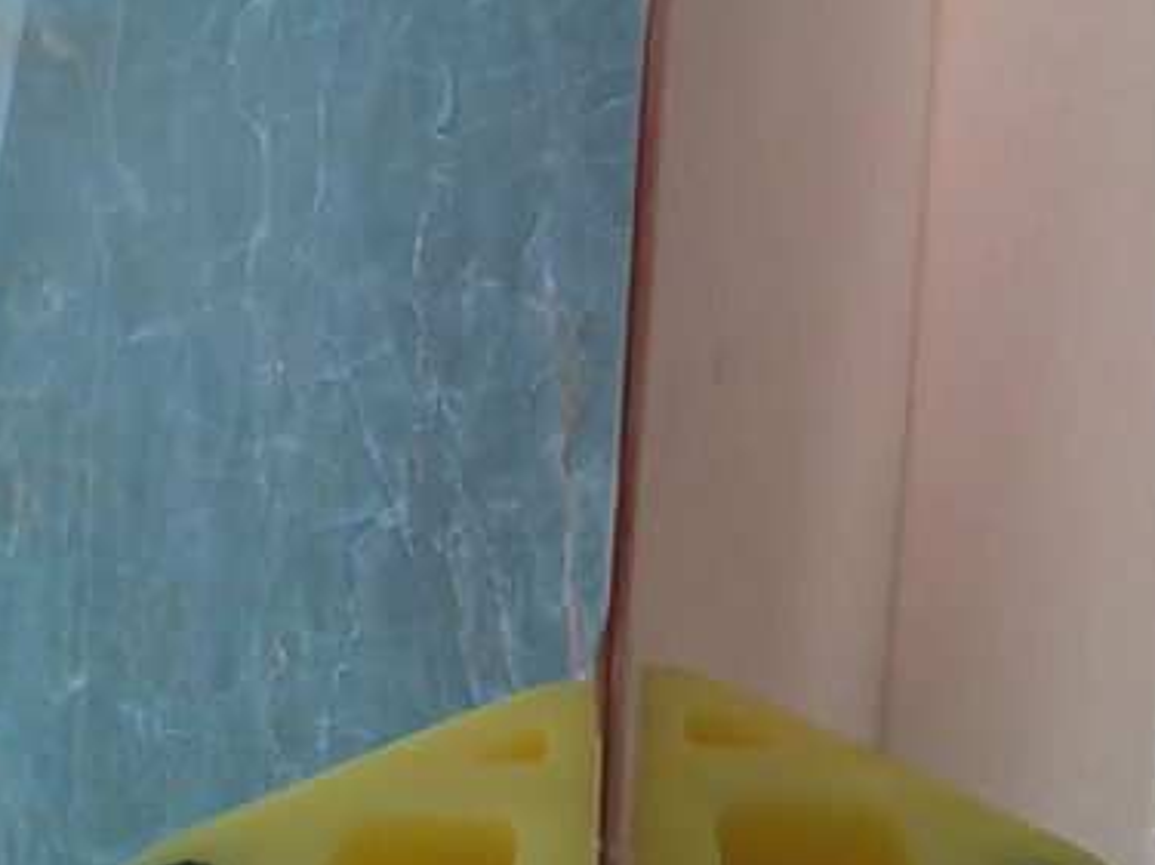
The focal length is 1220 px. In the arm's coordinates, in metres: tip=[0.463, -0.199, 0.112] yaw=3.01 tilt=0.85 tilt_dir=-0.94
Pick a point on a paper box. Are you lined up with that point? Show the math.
Paper box: pixel (1073, 321)
Where the gripper would land if it went straight down: (1073, 589)
Offset right in the picture ~ 0.002 m
Offset up in the picture ~ 0.039 m
Picture right, in the arm's axes = (cos(yaw), sin(yaw)) = (cos(3.01), sin(3.01)) = (-0.991, 0.131)
Picture up, in the arm's axes = (-sin(yaw), cos(yaw)) = (-0.131, -0.991)
Move = offset right * picture right + offset up * picture up = 0.002 * (-0.991, 0.131) + 0.039 * (-0.131, -0.991) = (-0.007, -0.038) m
Goal = tip + move = (0.463, -0.199) + (-0.007, -0.038) = (0.456, -0.237) m
Distance to move = sqrt((-0.007)**2 + (-0.038)**2) = 0.039 m
Lined up (within 0.02 m)? 0.039 >= 0.02, so no
